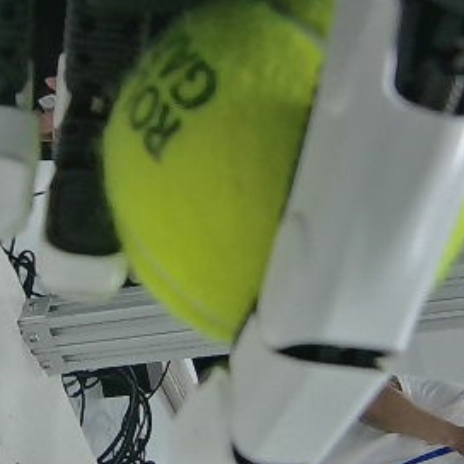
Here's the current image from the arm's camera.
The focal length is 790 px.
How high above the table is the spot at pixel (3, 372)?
It's 0 cm up.

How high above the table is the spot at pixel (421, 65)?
It's 29 cm up.

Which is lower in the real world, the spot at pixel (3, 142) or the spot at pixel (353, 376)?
It's the spot at pixel (3, 142).

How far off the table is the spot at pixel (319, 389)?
It's 28 cm up.

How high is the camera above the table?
It's 28 cm up.

